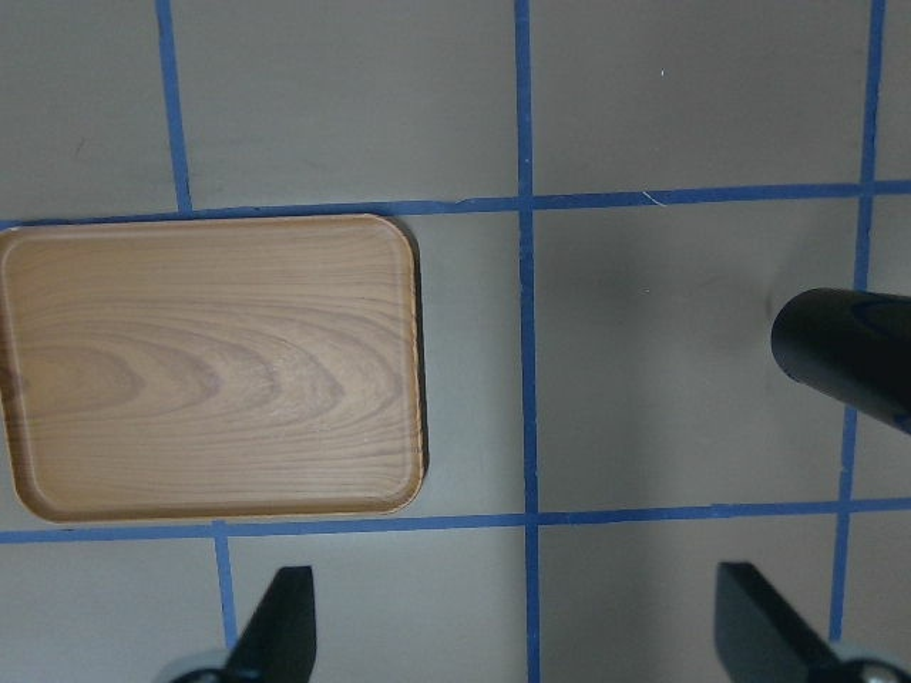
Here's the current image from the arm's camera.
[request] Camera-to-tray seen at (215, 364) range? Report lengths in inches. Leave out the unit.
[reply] 19.3
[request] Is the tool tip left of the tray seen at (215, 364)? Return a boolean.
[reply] false
